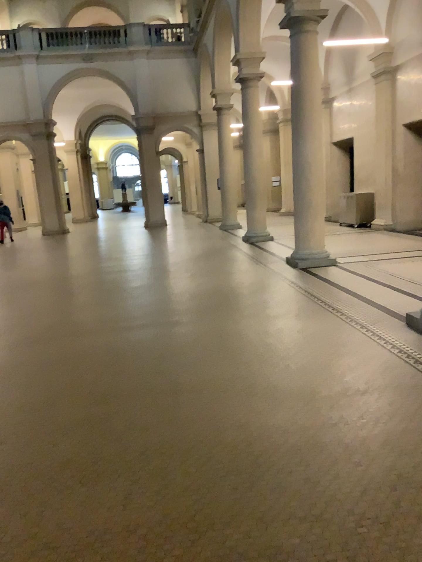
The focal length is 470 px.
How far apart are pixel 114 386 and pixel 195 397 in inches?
28.9

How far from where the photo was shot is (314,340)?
4.52 meters

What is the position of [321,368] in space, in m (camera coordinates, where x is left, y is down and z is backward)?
(-0.91, 0.77, -3.86)

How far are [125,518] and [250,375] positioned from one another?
5.82 ft

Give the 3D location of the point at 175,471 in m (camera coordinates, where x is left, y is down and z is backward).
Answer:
(0.19, 1.10, -2.60)

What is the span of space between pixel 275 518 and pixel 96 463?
1.10 metres

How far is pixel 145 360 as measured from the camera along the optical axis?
434cm

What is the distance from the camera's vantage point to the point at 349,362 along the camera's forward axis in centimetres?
394

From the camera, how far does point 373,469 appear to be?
2.51m

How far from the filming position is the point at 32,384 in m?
3.95

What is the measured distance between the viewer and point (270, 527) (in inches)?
84.4

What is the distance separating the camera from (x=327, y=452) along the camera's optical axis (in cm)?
270

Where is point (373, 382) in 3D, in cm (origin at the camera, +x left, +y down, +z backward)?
(-124, 81, -354)

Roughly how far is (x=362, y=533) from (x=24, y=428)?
2.26 m

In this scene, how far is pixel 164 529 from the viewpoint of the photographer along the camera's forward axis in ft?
7.14

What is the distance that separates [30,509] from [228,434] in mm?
1196

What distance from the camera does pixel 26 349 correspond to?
4.83 metres
